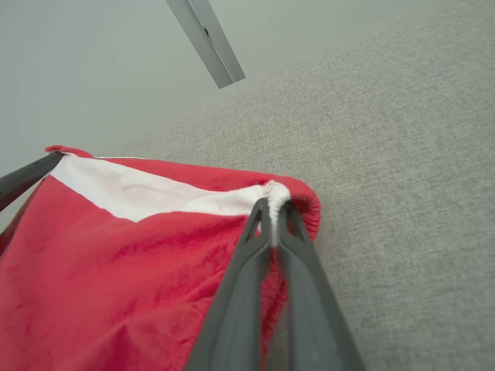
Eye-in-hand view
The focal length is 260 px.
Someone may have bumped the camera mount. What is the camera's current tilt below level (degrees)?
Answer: Roughly 41 deg
